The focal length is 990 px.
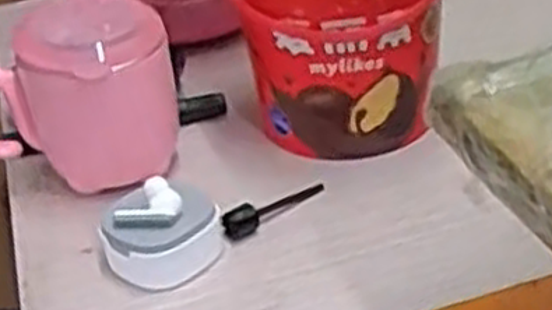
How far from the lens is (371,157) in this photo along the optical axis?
0.576 m

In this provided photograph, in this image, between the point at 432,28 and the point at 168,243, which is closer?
the point at 168,243

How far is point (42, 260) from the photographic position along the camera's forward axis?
20.95 inches

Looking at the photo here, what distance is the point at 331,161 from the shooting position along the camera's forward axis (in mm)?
571

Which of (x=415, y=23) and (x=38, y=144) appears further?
(x=38, y=144)

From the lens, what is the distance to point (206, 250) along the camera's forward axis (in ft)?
1.642

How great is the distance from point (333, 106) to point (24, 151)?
18.2 cm

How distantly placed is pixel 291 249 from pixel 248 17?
133mm

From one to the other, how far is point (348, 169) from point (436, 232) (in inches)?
3.07

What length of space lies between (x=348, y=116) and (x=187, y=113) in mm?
117

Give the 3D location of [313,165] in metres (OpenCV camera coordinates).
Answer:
(0.022, 0.006, 0.570)

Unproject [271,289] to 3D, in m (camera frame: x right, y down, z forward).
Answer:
(-0.002, 0.065, 0.486)

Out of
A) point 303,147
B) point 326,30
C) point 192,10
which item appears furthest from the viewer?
point 192,10

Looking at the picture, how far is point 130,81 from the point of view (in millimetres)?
554

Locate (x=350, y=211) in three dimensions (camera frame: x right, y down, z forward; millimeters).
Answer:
(40, 31, 537)

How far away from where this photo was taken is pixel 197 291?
49.6cm

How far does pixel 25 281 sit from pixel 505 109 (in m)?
0.281

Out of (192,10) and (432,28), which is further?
(192,10)

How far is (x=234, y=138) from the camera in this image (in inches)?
24.32

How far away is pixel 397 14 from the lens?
0.523 m

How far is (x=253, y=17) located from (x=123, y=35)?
7.0cm

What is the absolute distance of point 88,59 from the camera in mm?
527

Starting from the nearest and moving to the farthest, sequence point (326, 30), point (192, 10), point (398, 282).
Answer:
point (398, 282)
point (326, 30)
point (192, 10)
